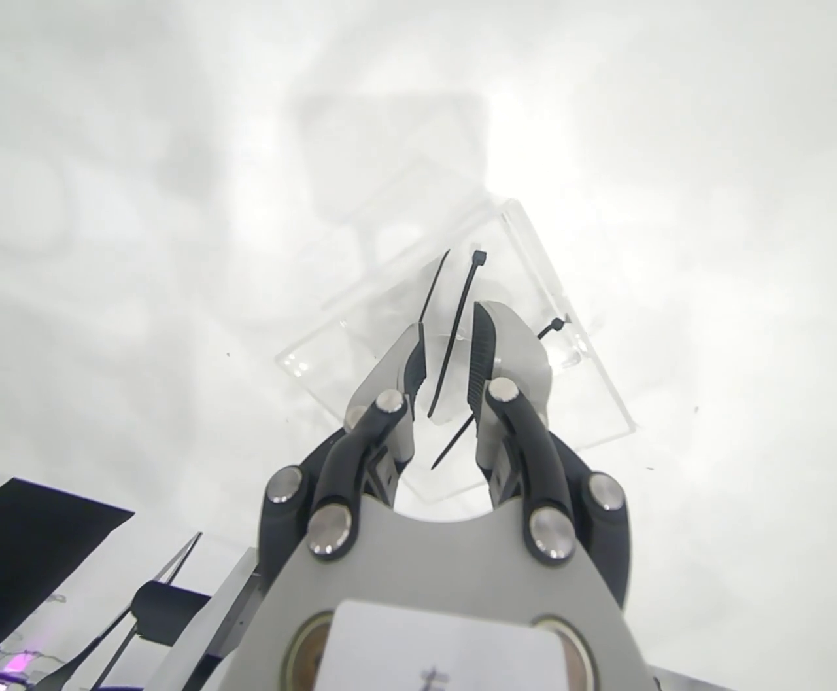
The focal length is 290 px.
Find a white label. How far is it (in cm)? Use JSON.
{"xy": [379, 646], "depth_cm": 4.4}
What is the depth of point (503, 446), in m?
0.078
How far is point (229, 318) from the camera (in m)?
0.141
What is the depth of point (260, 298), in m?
0.135
